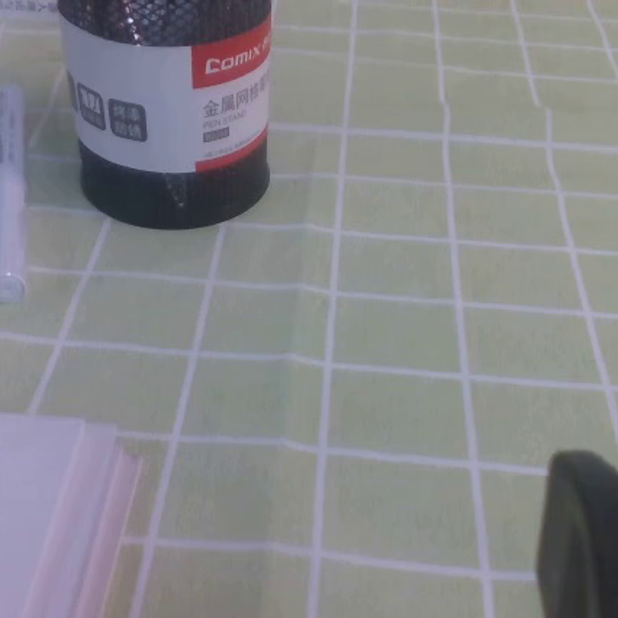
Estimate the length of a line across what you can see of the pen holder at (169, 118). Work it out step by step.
Actual size ~ 7.7 cm
Opposite edges: (74, 115), (269, 115)
Size in pixels = 269 - 74 = 195 px
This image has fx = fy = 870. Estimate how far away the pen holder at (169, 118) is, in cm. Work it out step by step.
Depth = focal length * actual size / size in pixels = 870 * 7.7 / 195 = 34.4 cm
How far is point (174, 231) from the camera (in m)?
0.359
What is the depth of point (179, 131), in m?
0.331
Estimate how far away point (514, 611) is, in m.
0.239
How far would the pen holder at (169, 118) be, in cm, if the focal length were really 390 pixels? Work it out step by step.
Depth = focal length * actual size / size in pixels = 390 * 7.7 / 195 = 15.4 cm
